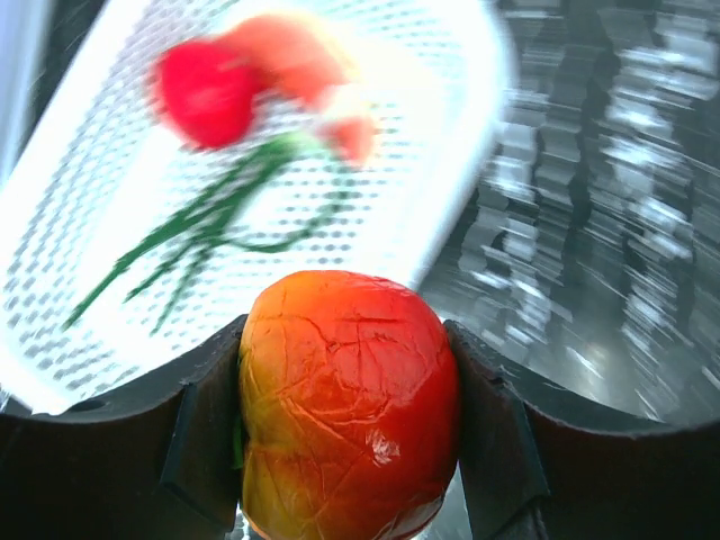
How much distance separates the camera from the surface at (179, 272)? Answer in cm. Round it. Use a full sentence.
From the viewpoint of this photo, the surface at (179, 272) is 35 centimetres away.
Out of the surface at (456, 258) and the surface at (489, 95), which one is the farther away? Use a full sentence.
In this photo, of the surface at (456, 258) and the surface at (489, 95), the more distant one is the surface at (456, 258).
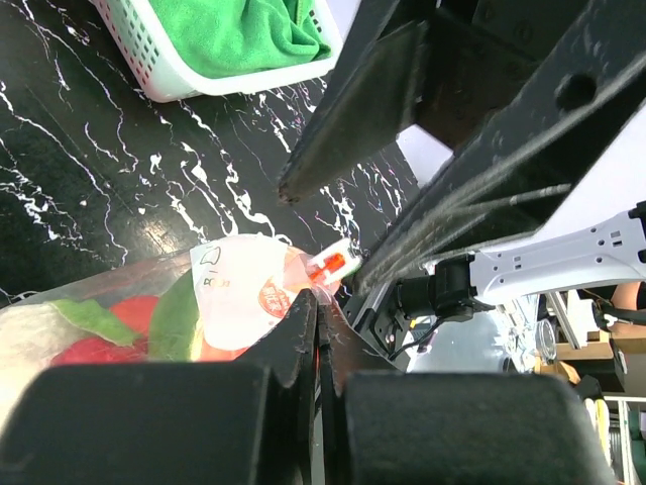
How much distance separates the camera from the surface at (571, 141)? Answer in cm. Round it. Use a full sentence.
From the viewpoint of this photo, the surface at (571, 141) is 12 centimetres away.
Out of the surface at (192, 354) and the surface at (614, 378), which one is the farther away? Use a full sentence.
In this photo, of the surface at (192, 354) and the surface at (614, 378), the more distant one is the surface at (614, 378).
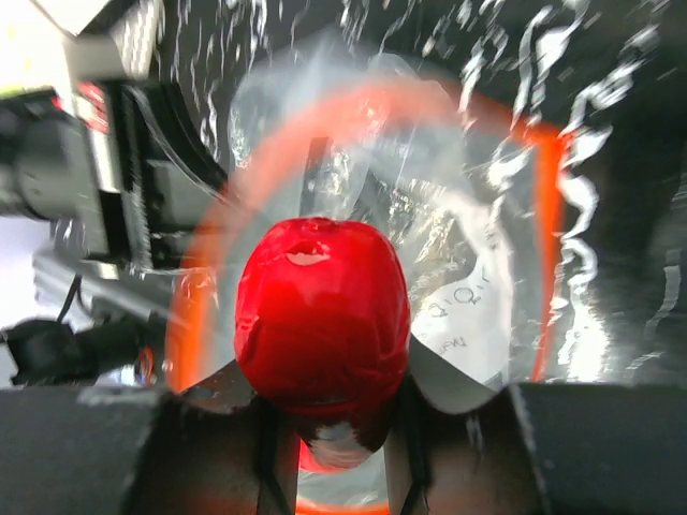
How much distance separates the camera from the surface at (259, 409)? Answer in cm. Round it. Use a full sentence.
From the viewpoint of this photo, the surface at (259, 409) is 6 centimetres away.
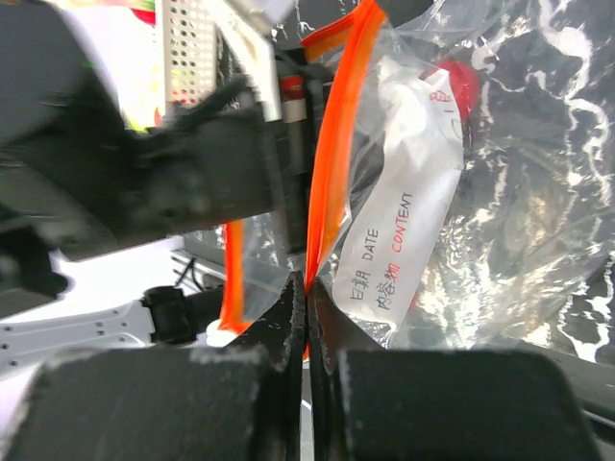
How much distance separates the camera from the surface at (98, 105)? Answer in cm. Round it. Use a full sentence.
From the viewpoint of this photo, the surface at (98, 105) is 12 centimetres away.
